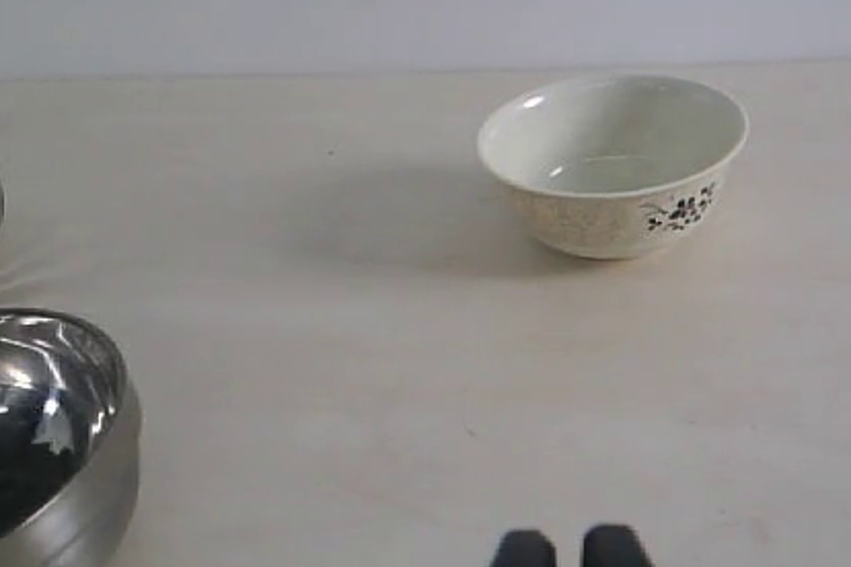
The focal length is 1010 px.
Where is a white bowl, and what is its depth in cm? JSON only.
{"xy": [611, 165], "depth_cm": 52.4}
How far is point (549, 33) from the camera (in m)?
0.67
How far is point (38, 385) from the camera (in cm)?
36.0
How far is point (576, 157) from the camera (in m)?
0.53
